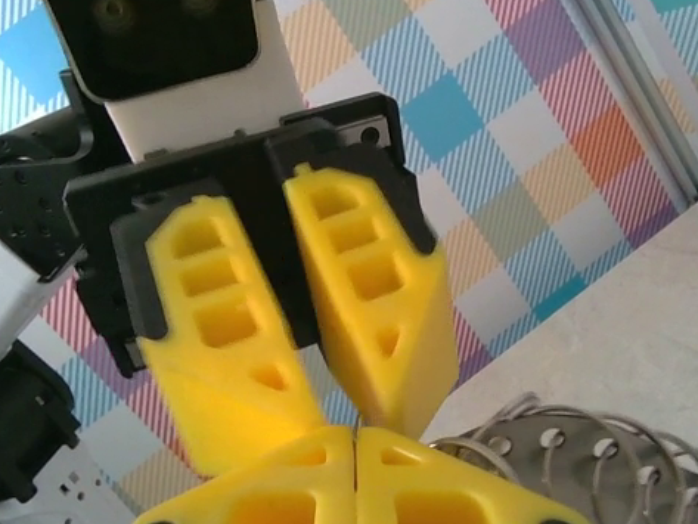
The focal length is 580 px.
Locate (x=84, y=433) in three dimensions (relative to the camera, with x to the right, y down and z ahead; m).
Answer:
(-0.354, 0.229, 0.778)

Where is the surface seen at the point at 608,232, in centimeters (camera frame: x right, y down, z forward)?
(37.8, -4.4, 84.2)

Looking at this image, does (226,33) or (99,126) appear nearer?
(226,33)

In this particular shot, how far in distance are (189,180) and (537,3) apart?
2.417ft

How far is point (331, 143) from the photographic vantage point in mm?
149

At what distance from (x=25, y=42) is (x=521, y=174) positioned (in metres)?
0.646

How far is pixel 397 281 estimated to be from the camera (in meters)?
0.121

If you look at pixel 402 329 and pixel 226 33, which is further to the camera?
pixel 226 33

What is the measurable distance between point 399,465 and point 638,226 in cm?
88.1

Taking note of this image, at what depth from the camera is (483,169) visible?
2.577ft

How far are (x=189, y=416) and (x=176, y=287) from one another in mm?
26

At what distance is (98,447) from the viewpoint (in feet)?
2.580

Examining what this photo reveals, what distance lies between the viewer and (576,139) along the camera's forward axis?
31.45 inches

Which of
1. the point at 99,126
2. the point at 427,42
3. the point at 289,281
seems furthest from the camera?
the point at 427,42

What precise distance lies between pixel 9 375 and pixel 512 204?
63.2cm

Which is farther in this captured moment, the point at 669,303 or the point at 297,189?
the point at 669,303

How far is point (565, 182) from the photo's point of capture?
81.1cm

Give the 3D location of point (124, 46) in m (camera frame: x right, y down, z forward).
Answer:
(-0.052, -0.050, 0.131)

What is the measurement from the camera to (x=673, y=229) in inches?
30.06

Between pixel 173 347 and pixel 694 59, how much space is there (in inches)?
30.32

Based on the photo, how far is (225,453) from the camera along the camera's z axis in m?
0.106

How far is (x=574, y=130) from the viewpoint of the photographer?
0.795 meters

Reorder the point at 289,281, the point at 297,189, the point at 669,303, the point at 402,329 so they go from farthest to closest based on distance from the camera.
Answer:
the point at 669,303 > the point at 289,281 > the point at 297,189 > the point at 402,329
